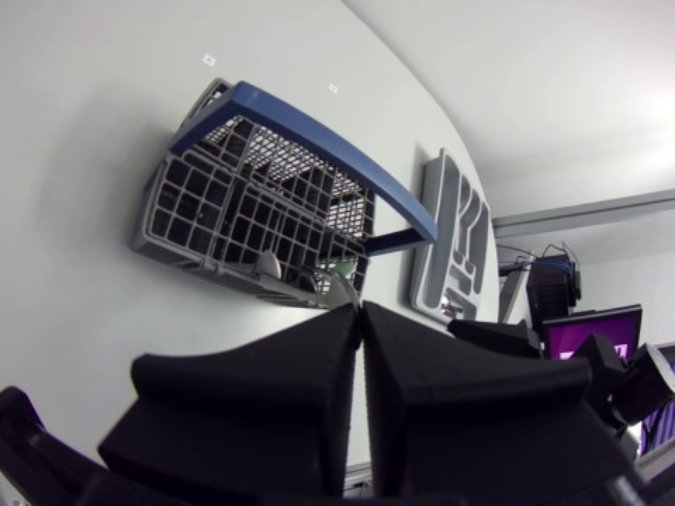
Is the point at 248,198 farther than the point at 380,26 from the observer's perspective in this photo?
No

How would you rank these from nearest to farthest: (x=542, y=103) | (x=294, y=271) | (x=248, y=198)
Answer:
(x=248, y=198) → (x=294, y=271) → (x=542, y=103)

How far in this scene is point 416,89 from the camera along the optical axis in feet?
2.363

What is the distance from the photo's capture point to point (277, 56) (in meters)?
0.420

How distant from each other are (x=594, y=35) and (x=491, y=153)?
1.908 feet

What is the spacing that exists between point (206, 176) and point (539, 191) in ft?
4.286

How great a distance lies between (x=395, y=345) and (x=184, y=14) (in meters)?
0.473

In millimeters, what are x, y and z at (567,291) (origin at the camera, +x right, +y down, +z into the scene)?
(1016, 194, 1148)

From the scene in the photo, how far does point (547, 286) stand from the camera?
1.201 metres

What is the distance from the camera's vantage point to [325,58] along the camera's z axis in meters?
0.496

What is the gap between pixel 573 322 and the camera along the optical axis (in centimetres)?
99.8

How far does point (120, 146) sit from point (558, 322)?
1.413m

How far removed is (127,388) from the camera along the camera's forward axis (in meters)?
0.251

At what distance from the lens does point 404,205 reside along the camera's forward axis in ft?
0.737

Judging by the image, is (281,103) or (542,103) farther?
(542,103)

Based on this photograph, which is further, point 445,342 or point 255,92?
point 255,92

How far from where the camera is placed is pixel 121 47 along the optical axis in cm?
25.2

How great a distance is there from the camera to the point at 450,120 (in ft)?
2.884

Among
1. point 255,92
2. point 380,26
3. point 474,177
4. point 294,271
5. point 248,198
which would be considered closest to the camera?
point 255,92

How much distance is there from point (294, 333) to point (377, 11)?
0.763 meters

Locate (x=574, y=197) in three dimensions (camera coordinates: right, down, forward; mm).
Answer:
(1014, -222, 1079)

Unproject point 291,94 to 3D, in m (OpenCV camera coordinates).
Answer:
(-0.072, -0.237, 0.436)

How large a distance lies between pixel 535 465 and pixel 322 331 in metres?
0.057
